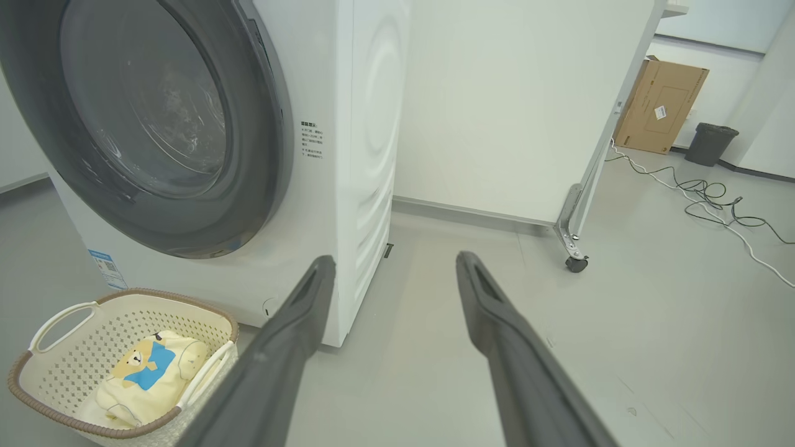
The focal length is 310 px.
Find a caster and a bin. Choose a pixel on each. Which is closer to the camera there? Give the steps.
Caster: pixel (576, 264), depth: about 96.6 cm
Bin: pixel (712, 142), depth: about 233.8 cm
Compare the depths: 96.6 < 233.8
Closer: caster
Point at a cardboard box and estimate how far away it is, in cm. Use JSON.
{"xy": [662, 108], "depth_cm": 238.3}
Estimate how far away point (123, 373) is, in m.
0.465
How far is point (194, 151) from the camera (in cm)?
51.5
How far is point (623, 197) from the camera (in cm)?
156.3
